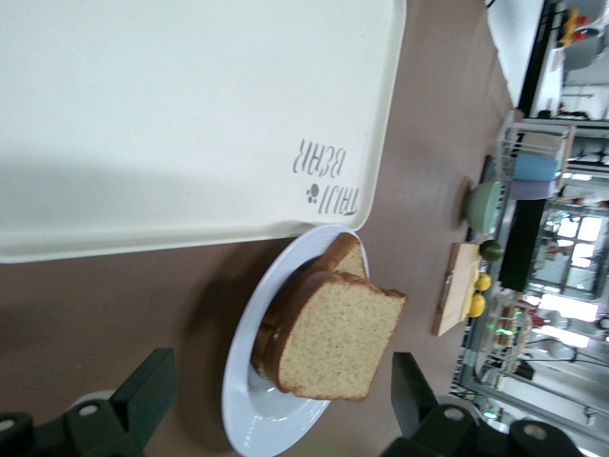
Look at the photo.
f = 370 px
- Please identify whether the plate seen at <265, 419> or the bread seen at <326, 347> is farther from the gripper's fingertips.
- The plate.
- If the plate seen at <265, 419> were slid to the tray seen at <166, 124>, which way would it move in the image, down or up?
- Up.
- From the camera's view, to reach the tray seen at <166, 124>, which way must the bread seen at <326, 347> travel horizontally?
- Left.
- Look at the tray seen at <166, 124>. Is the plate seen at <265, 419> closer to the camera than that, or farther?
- Farther.
